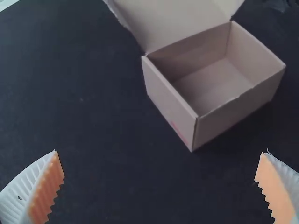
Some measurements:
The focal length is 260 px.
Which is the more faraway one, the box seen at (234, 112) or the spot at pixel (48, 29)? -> the spot at pixel (48, 29)
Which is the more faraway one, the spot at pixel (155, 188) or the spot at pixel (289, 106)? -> the spot at pixel (289, 106)
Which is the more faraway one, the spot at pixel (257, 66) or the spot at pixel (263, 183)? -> the spot at pixel (257, 66)
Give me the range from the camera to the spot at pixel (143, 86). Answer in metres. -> Its depth is about 0.435 metres.
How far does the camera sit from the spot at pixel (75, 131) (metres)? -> Close to 0.390 metres.
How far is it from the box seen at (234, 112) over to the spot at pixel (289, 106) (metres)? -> 0.143 metres
